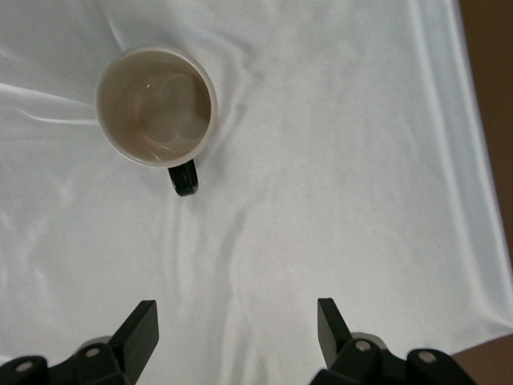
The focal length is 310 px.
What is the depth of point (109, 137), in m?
0.242
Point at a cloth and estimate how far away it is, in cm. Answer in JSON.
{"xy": [346, 190], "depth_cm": 35.7}
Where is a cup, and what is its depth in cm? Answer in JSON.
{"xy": [155, 100], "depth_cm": 31.6}
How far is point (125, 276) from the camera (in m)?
0.352
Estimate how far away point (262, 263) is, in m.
0.365
